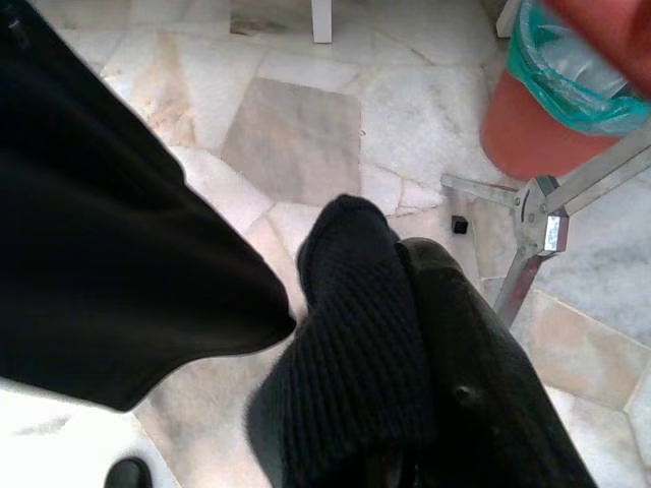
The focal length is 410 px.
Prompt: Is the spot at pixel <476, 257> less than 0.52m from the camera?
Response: no

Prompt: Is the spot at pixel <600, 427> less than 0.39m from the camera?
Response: no

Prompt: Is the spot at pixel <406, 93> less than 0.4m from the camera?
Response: no

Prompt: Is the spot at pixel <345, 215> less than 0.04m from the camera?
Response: no

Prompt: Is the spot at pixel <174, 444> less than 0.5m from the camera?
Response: no

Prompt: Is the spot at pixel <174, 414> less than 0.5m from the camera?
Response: no

